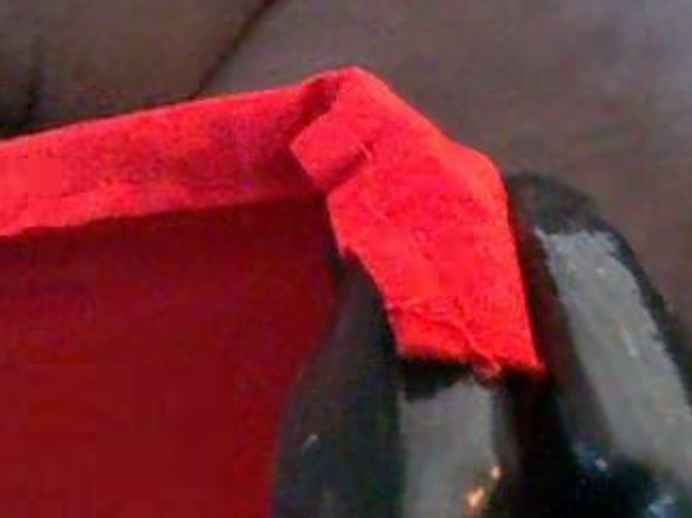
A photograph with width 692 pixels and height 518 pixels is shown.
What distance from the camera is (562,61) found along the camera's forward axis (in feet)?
1.46

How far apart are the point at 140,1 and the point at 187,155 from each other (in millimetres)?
377

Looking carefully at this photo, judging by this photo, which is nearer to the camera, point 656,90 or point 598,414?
point 598,414

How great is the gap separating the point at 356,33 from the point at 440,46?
5.1 cm

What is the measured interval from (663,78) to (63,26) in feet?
0.99

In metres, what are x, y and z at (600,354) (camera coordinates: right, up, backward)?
(0.018, -0.007, -0.062)

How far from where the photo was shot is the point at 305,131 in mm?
87

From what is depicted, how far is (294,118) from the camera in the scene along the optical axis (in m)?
0.09

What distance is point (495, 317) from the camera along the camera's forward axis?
2.53 inches

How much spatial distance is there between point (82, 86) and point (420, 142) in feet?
1.29

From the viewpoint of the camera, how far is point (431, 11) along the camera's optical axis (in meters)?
0.48

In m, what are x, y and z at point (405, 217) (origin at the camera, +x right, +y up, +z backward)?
(0.005, 0.004, -0.072)

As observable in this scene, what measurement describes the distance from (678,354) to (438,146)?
0.093 ft

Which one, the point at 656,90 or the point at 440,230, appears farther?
the point at 656,90

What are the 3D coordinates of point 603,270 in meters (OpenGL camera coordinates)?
(0.020, -0.001, -0.068)

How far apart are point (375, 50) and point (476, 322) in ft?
1.41

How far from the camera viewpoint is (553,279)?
6.7 centimetres

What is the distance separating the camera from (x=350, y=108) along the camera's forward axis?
0.09 metres

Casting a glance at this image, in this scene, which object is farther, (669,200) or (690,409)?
(669,200)

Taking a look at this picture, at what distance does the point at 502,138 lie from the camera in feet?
1.42

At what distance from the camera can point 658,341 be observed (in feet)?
0.21
